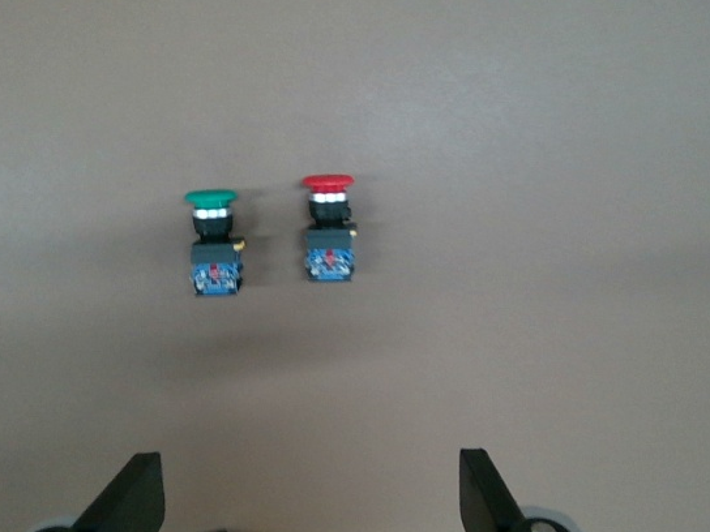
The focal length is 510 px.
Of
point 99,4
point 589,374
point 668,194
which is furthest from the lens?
point 589,374

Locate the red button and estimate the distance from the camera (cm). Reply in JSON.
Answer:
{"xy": [330, 228], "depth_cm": 37.8}

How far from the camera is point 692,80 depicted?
0.384m

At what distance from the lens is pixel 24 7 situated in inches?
14.32

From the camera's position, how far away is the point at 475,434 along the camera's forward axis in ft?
1.428

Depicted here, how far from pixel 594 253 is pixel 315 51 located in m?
0.269

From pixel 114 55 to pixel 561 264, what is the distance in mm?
380

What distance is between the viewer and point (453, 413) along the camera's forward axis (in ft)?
1.415

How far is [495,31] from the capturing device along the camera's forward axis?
1.228 ft

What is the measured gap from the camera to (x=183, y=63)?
37.4cm

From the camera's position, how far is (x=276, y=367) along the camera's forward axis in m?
0.421

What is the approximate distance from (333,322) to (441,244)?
108 millimetres

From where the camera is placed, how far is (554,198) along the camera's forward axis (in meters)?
0.399

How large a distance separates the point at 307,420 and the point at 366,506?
0.099m

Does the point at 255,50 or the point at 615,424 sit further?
the point at 615,424

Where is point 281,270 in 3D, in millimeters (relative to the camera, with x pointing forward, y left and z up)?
(406, 59, -4)

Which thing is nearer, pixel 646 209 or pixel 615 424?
pixel 646 209

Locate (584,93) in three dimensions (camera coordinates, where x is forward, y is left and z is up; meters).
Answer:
(0.384, -0.172, 0.130)
